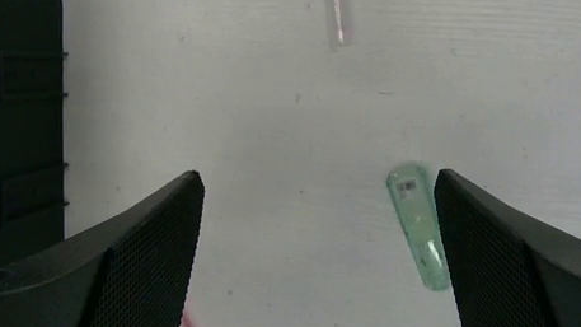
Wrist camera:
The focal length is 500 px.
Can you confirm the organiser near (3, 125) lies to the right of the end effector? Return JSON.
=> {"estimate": false}
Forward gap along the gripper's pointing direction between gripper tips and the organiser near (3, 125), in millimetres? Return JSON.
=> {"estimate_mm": 133}
